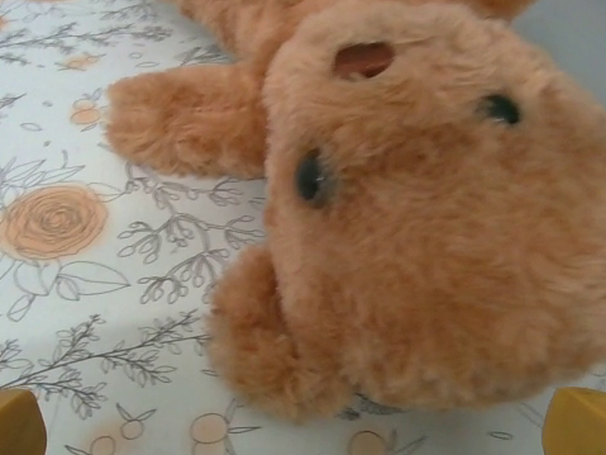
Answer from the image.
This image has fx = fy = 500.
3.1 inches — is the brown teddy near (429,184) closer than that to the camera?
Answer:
no
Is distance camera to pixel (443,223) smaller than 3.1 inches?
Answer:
no
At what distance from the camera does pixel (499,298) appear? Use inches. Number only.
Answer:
4.3
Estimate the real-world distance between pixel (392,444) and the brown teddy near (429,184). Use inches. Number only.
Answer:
3.3
